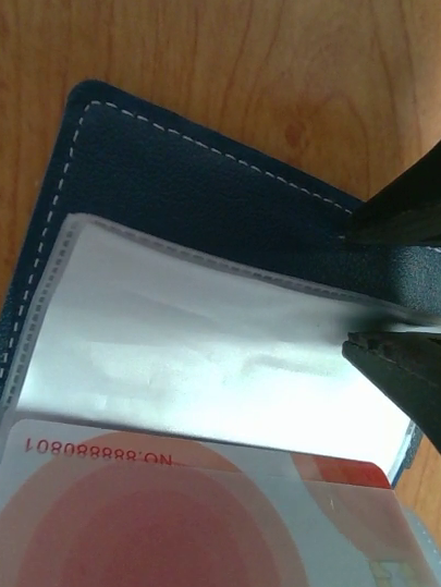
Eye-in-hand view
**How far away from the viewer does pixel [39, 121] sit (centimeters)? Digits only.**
7.7

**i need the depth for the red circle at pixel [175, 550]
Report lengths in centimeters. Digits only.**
7.5

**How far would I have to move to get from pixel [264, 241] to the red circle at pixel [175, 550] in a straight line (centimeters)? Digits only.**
6.1

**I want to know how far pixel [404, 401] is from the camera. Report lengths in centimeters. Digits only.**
6.3

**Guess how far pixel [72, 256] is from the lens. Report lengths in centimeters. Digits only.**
8.1

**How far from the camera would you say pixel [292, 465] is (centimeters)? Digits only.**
9.9

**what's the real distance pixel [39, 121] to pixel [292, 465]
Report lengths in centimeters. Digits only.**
9.0

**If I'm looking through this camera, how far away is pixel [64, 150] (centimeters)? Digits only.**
7.7

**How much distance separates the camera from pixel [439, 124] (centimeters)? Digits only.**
9.8

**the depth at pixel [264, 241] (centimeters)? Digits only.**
9.0

